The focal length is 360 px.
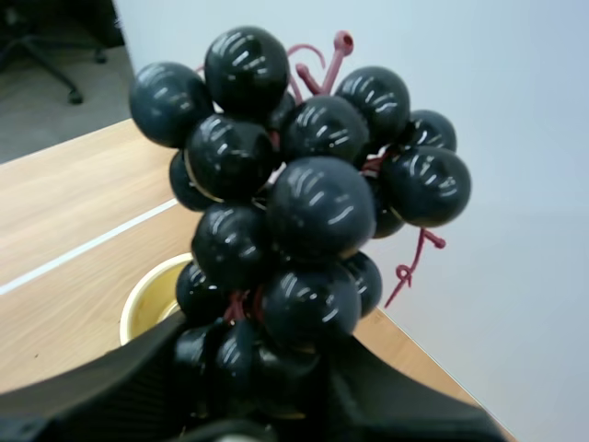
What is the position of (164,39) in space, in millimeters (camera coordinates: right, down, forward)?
(-233, -326, 621)

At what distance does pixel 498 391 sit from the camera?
0.40 m

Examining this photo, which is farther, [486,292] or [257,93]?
[486,292]

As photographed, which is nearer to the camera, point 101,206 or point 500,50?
point 500,50

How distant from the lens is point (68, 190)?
553 millimetres

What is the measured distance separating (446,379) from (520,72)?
14.53 inches

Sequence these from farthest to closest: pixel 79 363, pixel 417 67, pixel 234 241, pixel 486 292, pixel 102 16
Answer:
pixel 102 16 > pixel 79 363 > pixel 486 292 > pixel 417 67 > pixel 234 241

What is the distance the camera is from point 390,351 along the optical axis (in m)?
0.46

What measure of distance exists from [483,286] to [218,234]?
33.7cm

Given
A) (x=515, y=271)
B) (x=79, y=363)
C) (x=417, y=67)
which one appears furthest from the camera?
(x=79, y=363)

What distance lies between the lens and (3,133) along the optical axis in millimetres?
1472

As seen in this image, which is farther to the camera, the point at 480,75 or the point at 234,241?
the point at 480,75

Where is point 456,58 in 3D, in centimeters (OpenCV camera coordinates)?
(11.6, -12.1, 25.8)

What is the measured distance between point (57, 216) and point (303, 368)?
22.33 inches

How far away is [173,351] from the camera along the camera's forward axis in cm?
9.2

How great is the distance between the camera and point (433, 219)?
89 mm

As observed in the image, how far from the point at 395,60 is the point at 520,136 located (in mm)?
116

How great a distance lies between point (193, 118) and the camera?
0.287 ft

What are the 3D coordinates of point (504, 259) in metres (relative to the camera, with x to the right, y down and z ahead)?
(0.183, 0.030, 0.311)

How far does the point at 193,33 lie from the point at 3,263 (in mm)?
417

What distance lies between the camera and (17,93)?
64.12 inches

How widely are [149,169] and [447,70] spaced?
0.49m

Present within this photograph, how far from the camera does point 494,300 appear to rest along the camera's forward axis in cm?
34.2
